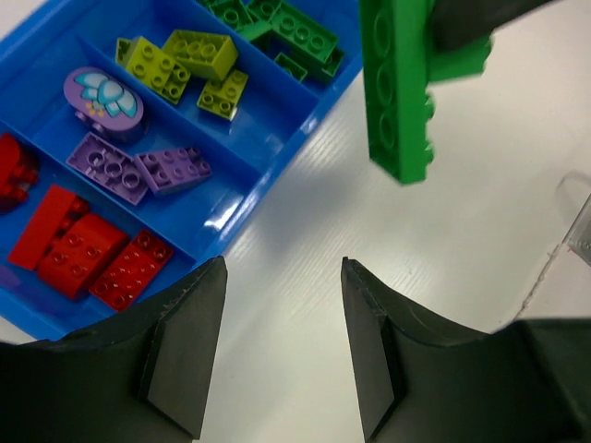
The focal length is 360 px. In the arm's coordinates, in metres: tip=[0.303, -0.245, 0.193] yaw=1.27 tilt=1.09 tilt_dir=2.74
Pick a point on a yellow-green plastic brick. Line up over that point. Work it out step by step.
Yellow-green plastic brick: pixel (154, 68)
Where the gripper would land: (251, 284)
Error right in the picture ≈ -0.086 m
Error up in the picture ≈ 0.171 m
Picture right, in the arm's axes = (cos(yaw), sin(yaw)) = (cos(1.27), sin(1.27)) = (0.296, 0.955)
Picture up, in the arm's axes = (-sin(yaw), cos(yaw)) = (-0.955, 0.296)
Move = error right × picture right + error up × picture up = -0.086 × (0.296, 0.955) + 0.171 × (-0.955, 0.296) = (-0.189, -0.032) m
Goal = tip + move = (0.303, -0.245) + (-0.189, -0.032) = (0.114, -0.277) m
Distance to move = √((-0.189)² + (-0.032)²) = 0.192 m
Lined up already (within 0.02 m)? 0.192 ≥ 0.02, so no
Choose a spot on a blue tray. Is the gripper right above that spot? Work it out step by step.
Blue tray: pixel (70, 34)
Where the gripper would land: (251, 284)
Error right in the picture ≈ -0.141 m
Error up in the picture ≈ 0.179 m
Picture right, in the arm's axes = (cos(yaw), sin(yaw)) = (cos(1.27), sin(1.27)) = (0.296, 0.955)
Picture up, in the arm's axes = (-sin(yaw), cos(yaw)) = (-0.955, 0.296)
Move = error right × picture right + error up × picture up = -0.141 × (0.296, 0.955) + 0.179 × (-0.955, 0.296) = (-0.213, -0.082) m
Goal = tip + move = (0.303, -0.245) + (-0.213, -0.082) = (0.090, -0.327) m
Distance to move = √((-0.213)² + (-0.082)²) = 0.228 m
Lined up (within 0.02 m)? 0.228 ≥ 0.02, so no
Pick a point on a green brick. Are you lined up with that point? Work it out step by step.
Green brick: pixel (208, 55)
Where the gripper would land: (251, 284)
Error right in the picture ≈ -0.044 m
Error up in the picture ≈ 0.184 m
Picture right, in the arm's axes = (cos(yaw), sin(yaw)) = (cos(1.27), sin(1.27)) = (0.296, 0.955)
Picture up, in the arm's axes = (-sin(yaw), cos(yaw)) = (-0.955, 0.296)
Move = error right × picture right + error up × picture up = -0.044 × (0.296, 0.955) + 0.184 × (-0.955, 0.296) = (-0.189, 0.012) m
Goal = tip + move = (0.303, -0.245) + (-0.189, 0.012) = (0.114, -0.233) m
Distance to move = √((-0.189)² + 0.012²) = 0.189 m
Lined up (within 0.02 m)? 0.189 ≥ 0.02, so no
